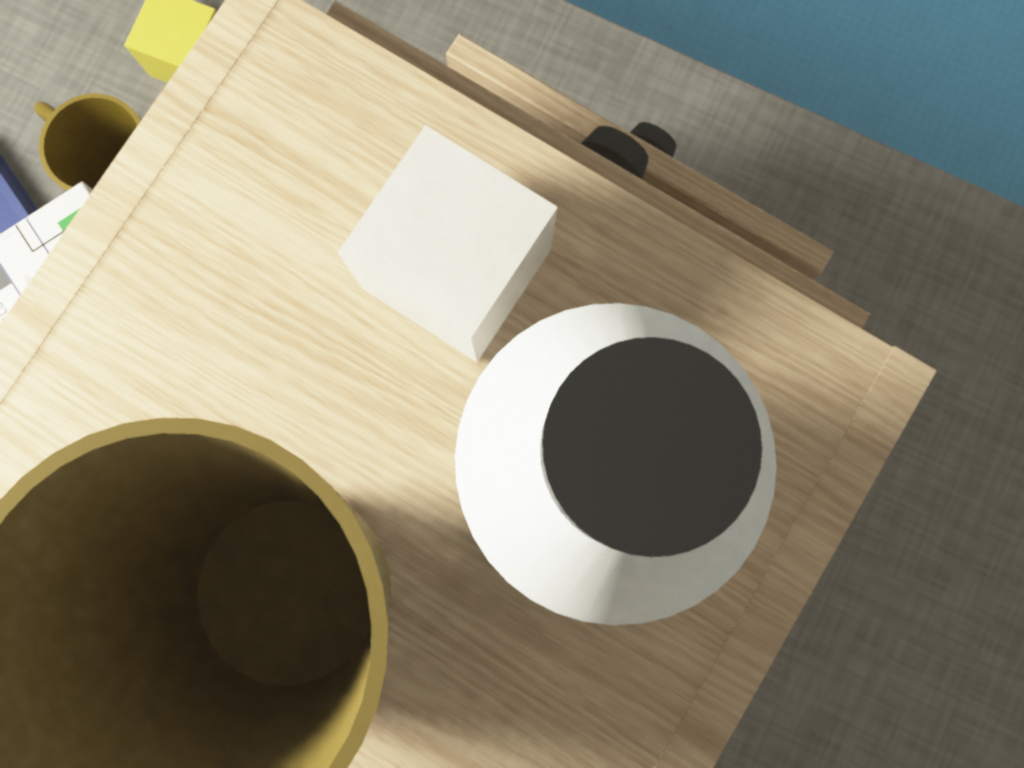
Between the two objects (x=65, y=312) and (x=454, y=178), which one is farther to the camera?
(x=65, y=312)

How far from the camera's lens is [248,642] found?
263 mm

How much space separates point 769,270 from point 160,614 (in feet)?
0.677

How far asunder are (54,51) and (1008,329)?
738mm

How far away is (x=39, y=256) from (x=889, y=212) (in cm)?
56.4

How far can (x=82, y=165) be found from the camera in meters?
0.632

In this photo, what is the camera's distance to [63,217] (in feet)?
1.494

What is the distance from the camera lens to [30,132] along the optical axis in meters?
0.696

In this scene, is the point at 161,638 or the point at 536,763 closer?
the point at 161,638

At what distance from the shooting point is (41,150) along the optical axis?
1.902 ft

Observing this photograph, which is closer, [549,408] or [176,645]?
[549,408]

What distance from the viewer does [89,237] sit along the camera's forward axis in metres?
0.282

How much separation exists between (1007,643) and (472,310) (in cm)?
57.8

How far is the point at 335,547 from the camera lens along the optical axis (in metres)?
0.267

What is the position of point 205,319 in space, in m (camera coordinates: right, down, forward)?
(-0.092, -0.019, 0.279)

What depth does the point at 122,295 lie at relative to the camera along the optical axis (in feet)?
0.919

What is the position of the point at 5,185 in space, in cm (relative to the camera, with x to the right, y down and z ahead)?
(-35.8, -14.0, 65.8)

